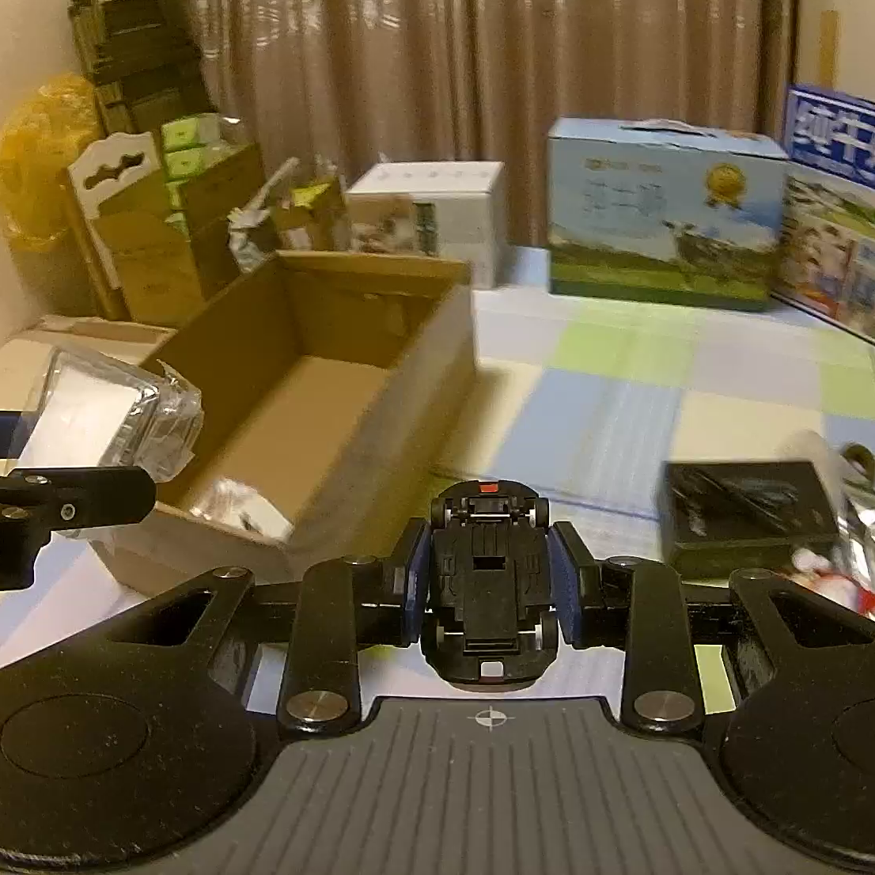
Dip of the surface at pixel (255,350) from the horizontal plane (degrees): 89°
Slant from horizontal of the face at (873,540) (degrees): 35°
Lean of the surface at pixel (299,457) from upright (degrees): 89°
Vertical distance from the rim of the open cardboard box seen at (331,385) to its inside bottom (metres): 0.13m
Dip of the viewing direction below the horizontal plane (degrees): 40°
